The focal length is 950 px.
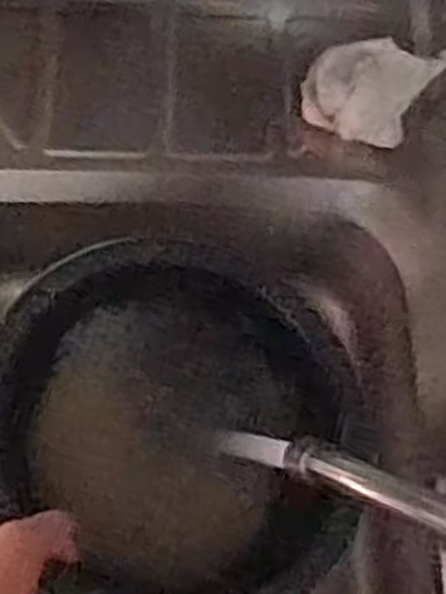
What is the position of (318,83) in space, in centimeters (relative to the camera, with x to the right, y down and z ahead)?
(7.8, -17.4, 76.7)

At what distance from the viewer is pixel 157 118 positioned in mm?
788

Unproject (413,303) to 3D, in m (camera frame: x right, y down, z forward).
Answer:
(0.150, 0.004, 0.766)

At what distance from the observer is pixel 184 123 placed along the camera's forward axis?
78.6 centimetres

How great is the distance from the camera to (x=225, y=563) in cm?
64.5

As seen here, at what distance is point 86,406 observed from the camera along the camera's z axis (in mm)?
646

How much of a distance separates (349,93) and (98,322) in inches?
11.08

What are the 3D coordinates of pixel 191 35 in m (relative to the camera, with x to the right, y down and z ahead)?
(-0.027, -0.229, 0.813)

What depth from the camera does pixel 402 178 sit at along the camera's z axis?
801 millimetres

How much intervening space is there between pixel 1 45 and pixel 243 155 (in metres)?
0.234

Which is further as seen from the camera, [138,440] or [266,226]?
[266,226]

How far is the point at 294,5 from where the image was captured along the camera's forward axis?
2.734 feet

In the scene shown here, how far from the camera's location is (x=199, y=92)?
2.613ft

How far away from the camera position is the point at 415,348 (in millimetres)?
763

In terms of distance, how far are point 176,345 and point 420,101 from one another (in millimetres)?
317

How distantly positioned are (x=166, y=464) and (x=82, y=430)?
61mm

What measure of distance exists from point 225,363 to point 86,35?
0.333 m

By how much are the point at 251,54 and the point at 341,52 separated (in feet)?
0.259

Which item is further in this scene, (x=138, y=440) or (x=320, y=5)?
(x=320, y=5)

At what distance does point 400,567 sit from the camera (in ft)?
2.432
